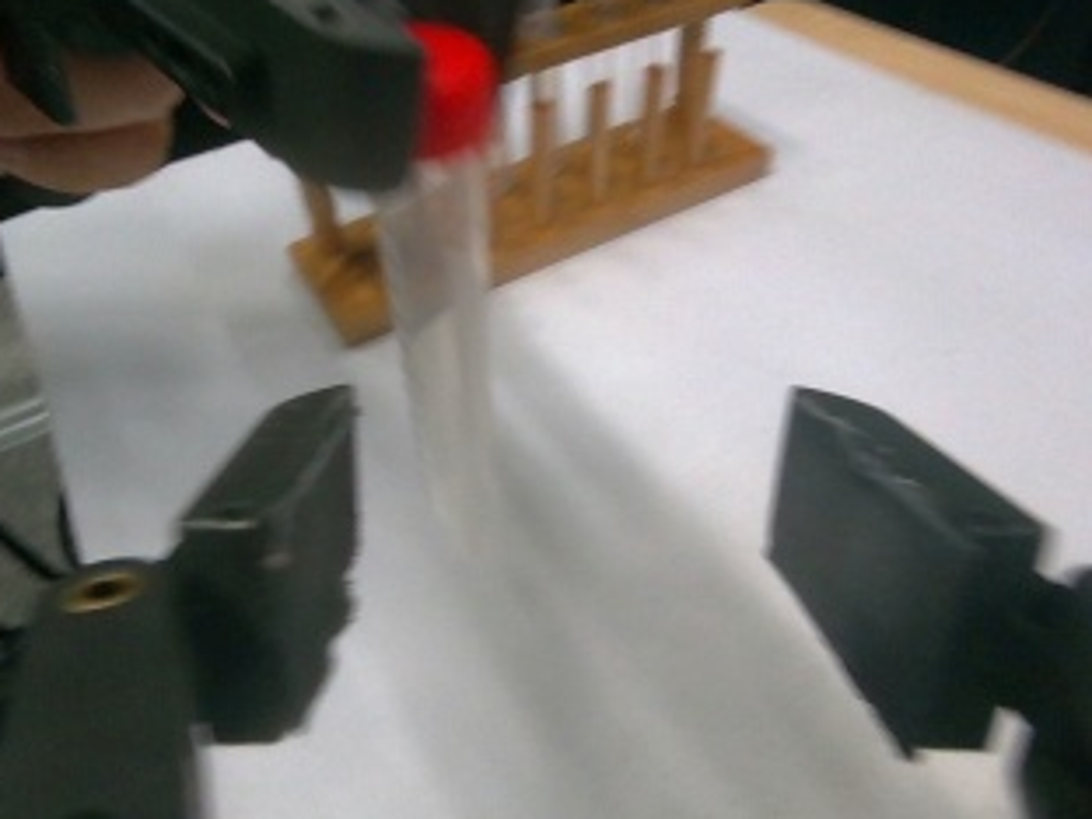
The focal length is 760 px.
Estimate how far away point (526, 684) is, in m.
0.220
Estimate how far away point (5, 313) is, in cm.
137.6
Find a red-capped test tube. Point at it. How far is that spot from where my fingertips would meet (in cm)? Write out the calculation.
Where the fingertips would meet: at (552, 446), depth ~ 11.2 cm
Red-capped test tube: at (435, 208), depth ~ 10.2 cm
Forward = object depth - fingertip depth = 10.2 - 11.2 = -1.0 cm
Right of the fingertips ~ -1.6 cm
Down from the fingertips ~ -3.2 cm
Total distance = sqrt(forward**2 + right**2 + down**2) = sqrt((-1.0)**2 + (-1.6)**2 + (-3.2)**2) = 3.7 cm
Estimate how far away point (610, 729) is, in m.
0.210
